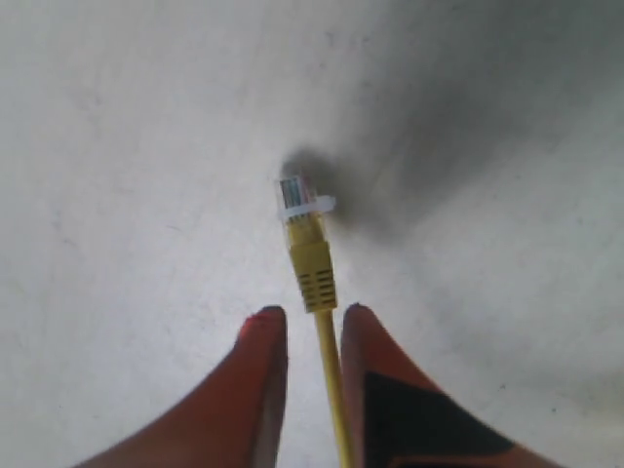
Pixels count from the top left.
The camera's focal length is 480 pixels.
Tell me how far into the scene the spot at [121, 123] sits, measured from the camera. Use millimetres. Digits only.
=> 146
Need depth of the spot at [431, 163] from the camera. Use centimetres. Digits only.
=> 13.4
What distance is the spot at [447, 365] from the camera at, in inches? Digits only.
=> 6.3
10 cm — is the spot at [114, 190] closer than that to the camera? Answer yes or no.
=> No
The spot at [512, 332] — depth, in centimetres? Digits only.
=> 15.1
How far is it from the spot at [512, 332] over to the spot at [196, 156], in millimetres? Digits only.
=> 112
